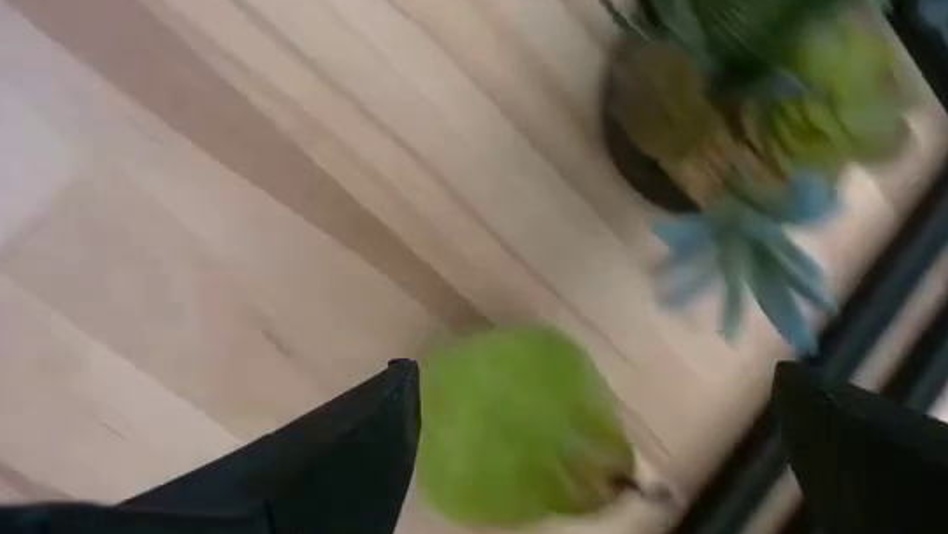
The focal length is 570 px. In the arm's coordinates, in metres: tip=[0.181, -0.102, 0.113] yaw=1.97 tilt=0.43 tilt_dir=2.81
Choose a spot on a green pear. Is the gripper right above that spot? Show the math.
Green pear: at (518, 425)
Going straight down, the gripper lands at: (486, 318)
Error right in the picture ≈ 0.004 m
Error up in the picture ≈ -0.032 m
Picture right, in the arm's axes = (cos(yaw), sin(yaw)) = (cos(1.97), sin(1.97)) = (-0.389, 0.921)
Picture up, in the arm's axes = (-sin(yaw), cos(yaw)) = (-0.921, -0.389)
Move = error right × picture right + error up × picture up = 0.004 × (-0.389, 0.921) + (-0.032) × (-0.921, -0.389) = (0.028, 0.016) m
New position = tip + move = (0.181, -0.102) + (0.028, 0.016) = (0.209, -0.086) m
Length of the move = √(0.028² + 0.016²) = 0.032 m
Lined up (within 0.02 m)? 0.032 ≥ 0.02, so no
